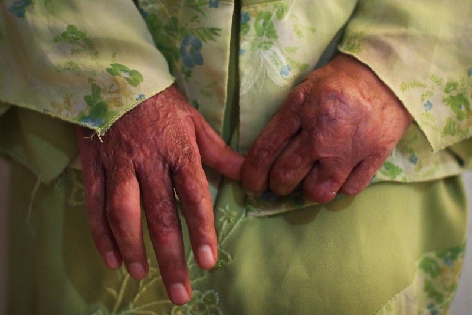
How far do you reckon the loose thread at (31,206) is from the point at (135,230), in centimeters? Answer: 13.1 centimeters.
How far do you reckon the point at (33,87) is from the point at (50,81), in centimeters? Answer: 1.5 centimeters.
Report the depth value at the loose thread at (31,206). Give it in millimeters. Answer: 551 millimeters.
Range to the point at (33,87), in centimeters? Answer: 50.5 centimeters.
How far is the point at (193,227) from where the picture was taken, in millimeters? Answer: 463 millimeters.
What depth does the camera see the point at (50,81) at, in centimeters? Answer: 50.0 centimeters.
